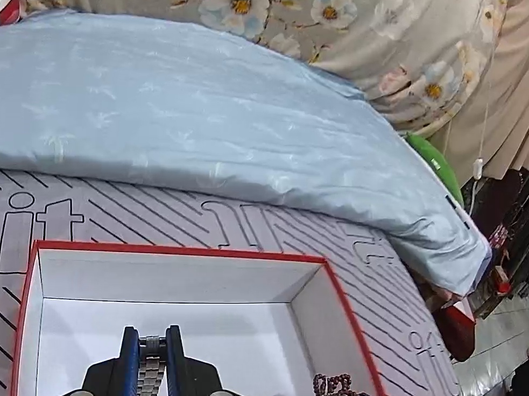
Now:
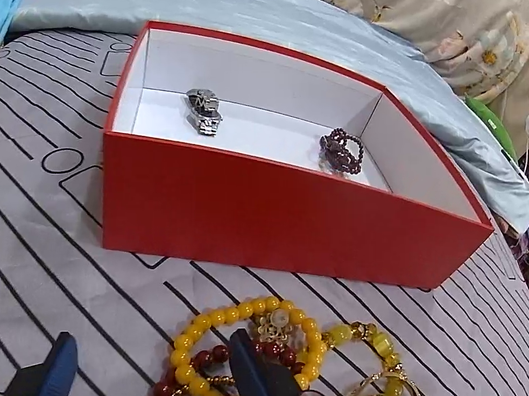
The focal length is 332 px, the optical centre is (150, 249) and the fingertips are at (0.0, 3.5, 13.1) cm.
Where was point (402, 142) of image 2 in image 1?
[328, 320]
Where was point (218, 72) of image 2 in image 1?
[125, 278]
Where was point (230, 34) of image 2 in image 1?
[135, 243]
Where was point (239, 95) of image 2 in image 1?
[151, 294]
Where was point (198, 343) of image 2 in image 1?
out of view
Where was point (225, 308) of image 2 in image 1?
out of view
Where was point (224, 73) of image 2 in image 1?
[131, 278]
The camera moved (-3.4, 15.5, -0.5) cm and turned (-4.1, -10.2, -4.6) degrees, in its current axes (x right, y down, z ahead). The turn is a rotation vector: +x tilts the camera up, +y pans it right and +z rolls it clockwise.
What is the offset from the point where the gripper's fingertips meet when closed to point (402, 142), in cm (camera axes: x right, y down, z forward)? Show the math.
Match in image 1: (328, 320)
Lens distortion: too large to triangulate
Depth ≈ 21.0 cm
Right of the camera ≈ 21.4 cm
Down from the camera ≈ -9.1 cm
Offset = (right, down, depth) − fingertips = (21.4, -9.1, 21.0) − (0.0, 3.5, 13.1) = (21.4, -12.6, 7.9) cm
If I closed now, would that point be between the fingertips? no
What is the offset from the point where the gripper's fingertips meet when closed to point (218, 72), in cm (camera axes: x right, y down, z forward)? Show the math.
Match in image 1: (125, 278)
Lens distortion: too large to triangulate
Depth ≈ 24.7 cm
Right of the camera ≈ 5.7 cm
Down from the camera ≈ -15.0 cm
Offset = (right, down, depth) − fingertips = (5.7, -15.0, 24.7) − (0.0, 3.5, 13.1) = (5.7, -18.5, 11.6) cm
If I closed now, would that point be between the fingertips? no
